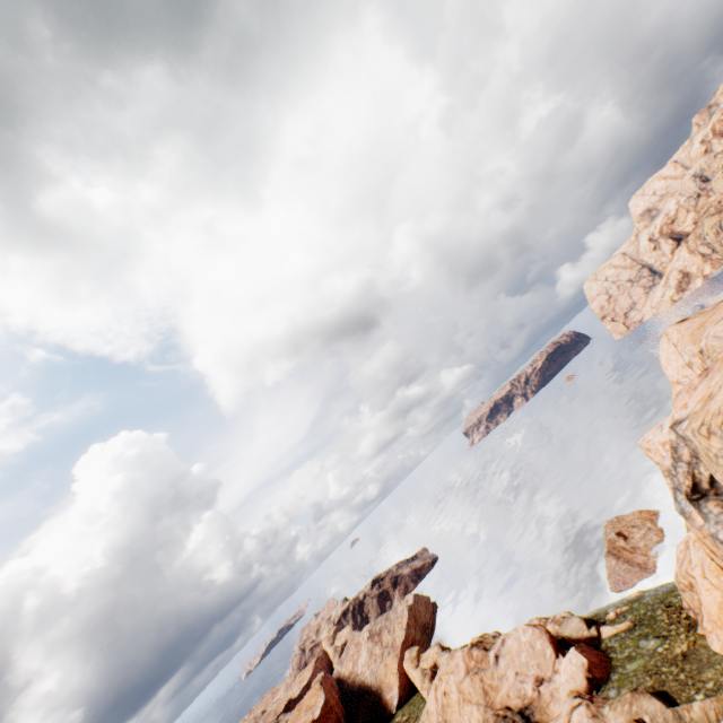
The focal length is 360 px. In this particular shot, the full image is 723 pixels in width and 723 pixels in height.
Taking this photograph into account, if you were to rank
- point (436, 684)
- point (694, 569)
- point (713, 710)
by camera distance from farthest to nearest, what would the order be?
1. point (436, 684)
2. point (694, 569)
3. point (713, 710)

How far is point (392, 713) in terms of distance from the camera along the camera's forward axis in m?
60.3

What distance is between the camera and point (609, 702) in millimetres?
29125

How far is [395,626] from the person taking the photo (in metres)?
76.6

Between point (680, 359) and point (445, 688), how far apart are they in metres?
47.3

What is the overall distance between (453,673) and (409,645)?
32212 millimetres

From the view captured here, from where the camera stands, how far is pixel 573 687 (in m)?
32.9

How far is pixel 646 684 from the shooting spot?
96.0ft

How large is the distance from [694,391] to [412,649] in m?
70.6

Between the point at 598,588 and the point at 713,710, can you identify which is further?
the point at 598,588

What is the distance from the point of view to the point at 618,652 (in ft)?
115

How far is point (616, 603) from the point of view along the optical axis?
44.6m

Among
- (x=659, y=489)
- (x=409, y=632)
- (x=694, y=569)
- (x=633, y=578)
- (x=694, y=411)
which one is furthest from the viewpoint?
(x=409, y=632)

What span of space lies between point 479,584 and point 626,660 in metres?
48.6

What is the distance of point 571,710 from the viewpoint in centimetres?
3027

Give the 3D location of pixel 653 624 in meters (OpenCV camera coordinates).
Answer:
(28.65, 25.77, 35.47)

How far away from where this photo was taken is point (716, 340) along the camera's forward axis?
100ft

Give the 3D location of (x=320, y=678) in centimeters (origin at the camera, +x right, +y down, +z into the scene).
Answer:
(-786, 6037, 6888)

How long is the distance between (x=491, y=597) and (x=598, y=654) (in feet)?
123

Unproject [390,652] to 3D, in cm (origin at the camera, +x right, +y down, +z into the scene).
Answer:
(561, 5668, 7044)

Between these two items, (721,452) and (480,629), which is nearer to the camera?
(721,452)

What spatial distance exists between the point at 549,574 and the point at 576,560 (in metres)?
5.50

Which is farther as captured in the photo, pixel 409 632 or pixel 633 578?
pixel 409 632
